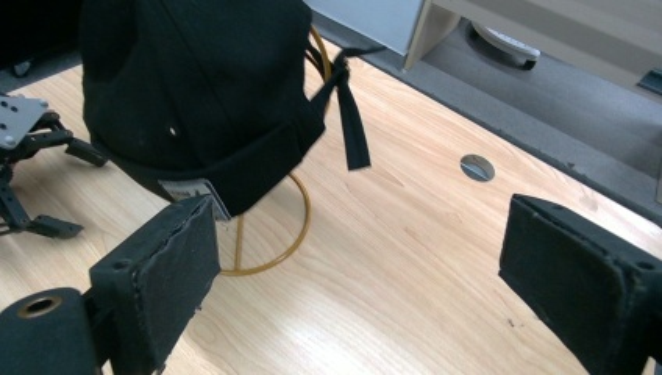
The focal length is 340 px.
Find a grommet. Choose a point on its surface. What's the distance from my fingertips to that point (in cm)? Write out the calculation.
Where the fingertips would meet: pixel (357, 213), depth ~ 11.2 cm
Grommet: pixel (478, 166), depth ~ 47.5 cm
Ahead = object depth - fingertip depth = 47.5 - 11.2 = 36.3 cm
Right of the fingertips ~ 20.0 cm
Down from the fingertips ~ -3.9 cm
Total distance = sqrt(ahead**2 + right**2 + down**2) = sqrt(36.3**2 + 20.0**2 + (-3.9)**2) = 41.6 cm
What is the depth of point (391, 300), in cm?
34.7
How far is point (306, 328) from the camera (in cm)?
32.1
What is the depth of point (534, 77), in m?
1.73
